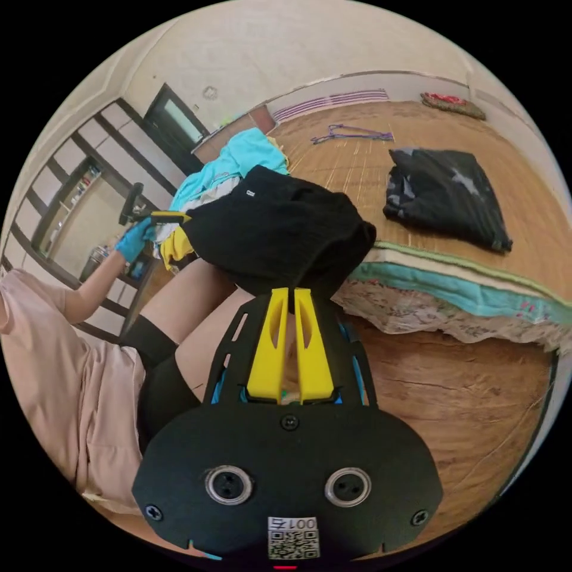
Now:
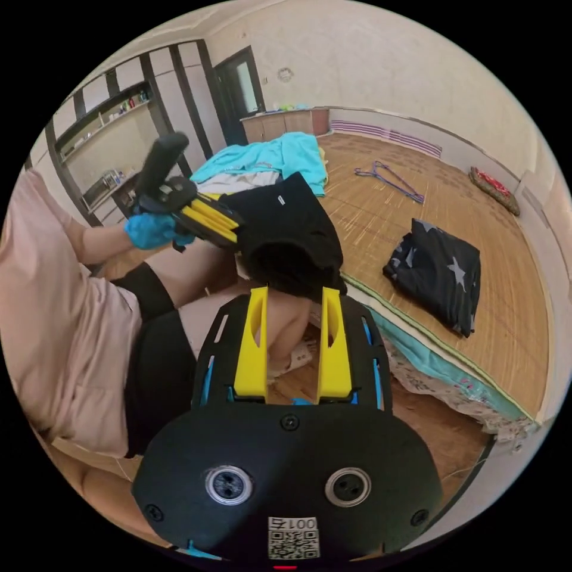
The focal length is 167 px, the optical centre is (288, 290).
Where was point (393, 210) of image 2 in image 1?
[367, 156]
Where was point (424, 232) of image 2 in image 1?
[409, 157]
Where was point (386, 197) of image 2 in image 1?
[353, 149]
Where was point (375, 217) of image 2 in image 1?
[351, 169]
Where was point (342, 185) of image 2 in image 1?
[305, 157]
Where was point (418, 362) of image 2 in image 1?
[472, 305]
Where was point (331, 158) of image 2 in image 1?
[286, 143]
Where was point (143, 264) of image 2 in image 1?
[139, 317]
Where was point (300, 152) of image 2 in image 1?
[249, 148]
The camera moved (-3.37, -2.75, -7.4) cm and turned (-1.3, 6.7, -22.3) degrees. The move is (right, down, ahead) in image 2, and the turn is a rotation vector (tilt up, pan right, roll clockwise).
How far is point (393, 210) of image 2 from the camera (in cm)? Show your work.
Same point in image 1: (367, 156)
Lens distortion: too large to triangulate
Depth ≈ 50.1 cm
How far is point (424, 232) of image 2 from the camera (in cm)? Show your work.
Same point in image 1: (409, 157)
Lens distortion: too large to triangulate
Depth ≈ 34.6 cm
